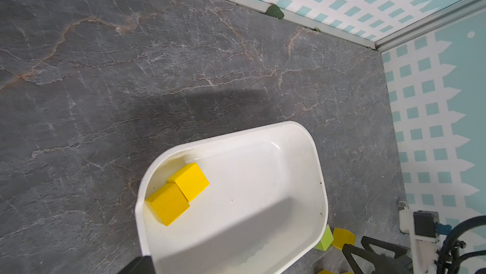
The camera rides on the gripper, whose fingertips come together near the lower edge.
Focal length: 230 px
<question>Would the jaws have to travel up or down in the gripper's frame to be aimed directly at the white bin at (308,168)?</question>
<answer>down</answer>
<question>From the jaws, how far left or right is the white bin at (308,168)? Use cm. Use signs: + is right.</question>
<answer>7.1</answer>
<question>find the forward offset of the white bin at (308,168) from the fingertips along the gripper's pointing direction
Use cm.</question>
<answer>23.4</answer>
